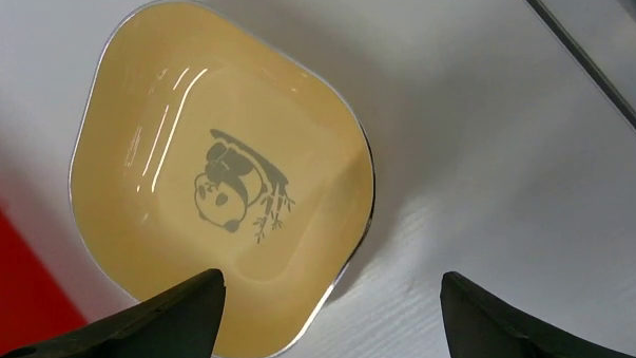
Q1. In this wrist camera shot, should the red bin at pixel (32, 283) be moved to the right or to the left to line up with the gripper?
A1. Right.

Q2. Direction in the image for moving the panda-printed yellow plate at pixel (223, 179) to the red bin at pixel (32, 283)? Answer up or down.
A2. Down.

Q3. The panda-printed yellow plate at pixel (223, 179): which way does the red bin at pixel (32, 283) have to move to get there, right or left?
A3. Right.

